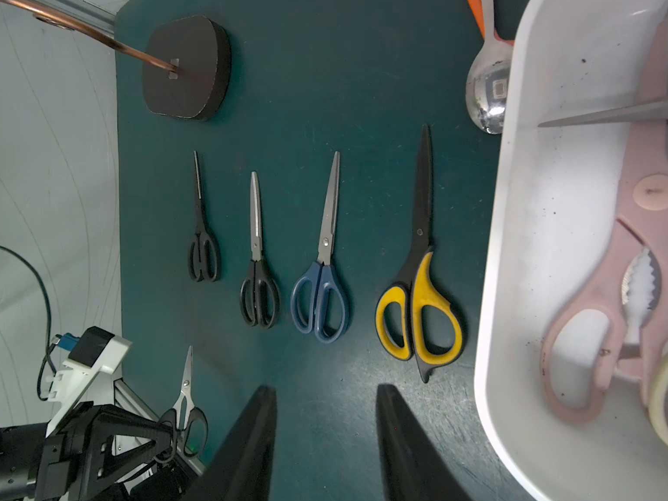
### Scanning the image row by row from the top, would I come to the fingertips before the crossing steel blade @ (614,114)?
No.

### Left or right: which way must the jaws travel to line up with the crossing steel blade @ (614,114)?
Going by the photo, right.

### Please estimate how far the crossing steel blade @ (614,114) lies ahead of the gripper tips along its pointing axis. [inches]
Something like 4.1 in.

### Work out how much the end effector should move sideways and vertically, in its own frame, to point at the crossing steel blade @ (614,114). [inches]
It's 6.0 in right and 2.9 in up in the gripper's frame.

